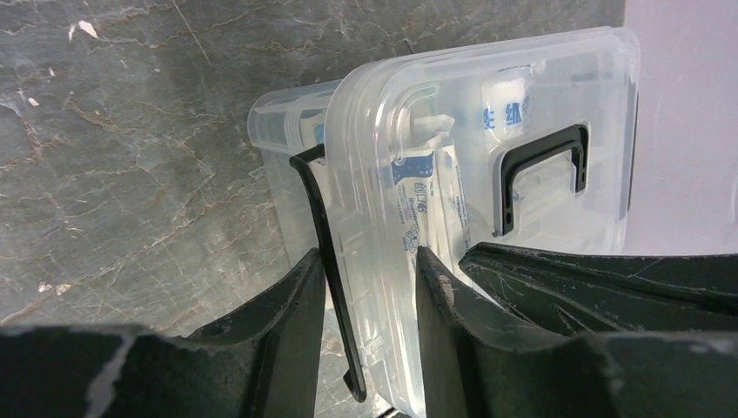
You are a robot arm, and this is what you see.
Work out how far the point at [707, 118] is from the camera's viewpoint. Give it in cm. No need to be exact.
47

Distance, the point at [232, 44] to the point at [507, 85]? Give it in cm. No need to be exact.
15

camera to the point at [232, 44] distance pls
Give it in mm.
215

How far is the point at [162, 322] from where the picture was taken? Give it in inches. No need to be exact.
9

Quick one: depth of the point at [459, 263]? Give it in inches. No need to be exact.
7

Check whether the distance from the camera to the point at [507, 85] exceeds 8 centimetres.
Yes.

